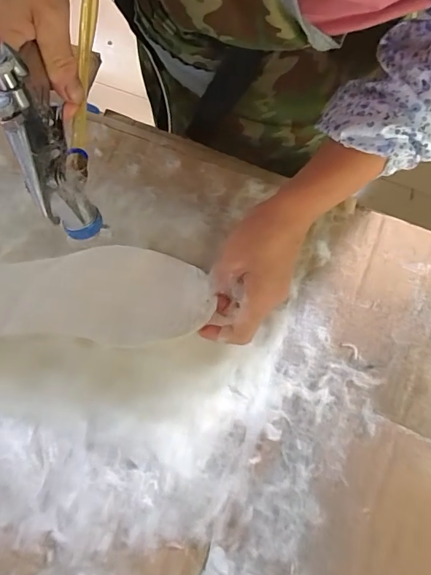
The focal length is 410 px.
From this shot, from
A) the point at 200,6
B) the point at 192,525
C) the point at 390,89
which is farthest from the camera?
the point at 192,525

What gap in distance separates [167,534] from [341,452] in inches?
6.70

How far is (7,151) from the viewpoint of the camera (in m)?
0.41

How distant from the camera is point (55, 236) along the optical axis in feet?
1.32

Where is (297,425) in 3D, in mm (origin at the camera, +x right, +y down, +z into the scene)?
(74, 123, 429)

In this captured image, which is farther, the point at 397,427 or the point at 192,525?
the point at 397,427

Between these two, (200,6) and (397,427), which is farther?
(397,427)

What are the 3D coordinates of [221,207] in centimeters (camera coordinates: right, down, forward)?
(0.5, -8.2, 41.0)

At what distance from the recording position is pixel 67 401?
385 millimetres

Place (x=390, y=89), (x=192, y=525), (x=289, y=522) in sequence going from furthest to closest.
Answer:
(x=289, y=522)
(x=192, y=525)
(x=390, y=89)

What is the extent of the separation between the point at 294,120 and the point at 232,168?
0.09m

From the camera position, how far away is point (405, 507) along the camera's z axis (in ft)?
1.40

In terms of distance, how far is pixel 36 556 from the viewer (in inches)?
14.35

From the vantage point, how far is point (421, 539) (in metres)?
0.43

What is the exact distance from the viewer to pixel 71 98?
0.25m

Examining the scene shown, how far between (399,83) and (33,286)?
34.6 cm

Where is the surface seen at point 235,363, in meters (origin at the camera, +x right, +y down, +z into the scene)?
(0.016, 0.063, 0.393)

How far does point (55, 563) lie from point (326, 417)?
0.26 m

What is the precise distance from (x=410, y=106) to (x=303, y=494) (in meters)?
0.34

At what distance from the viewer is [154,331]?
1.252 ft

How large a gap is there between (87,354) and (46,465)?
99 millimetres

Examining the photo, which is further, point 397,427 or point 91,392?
point 397,427

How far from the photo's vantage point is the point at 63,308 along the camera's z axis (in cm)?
38.1
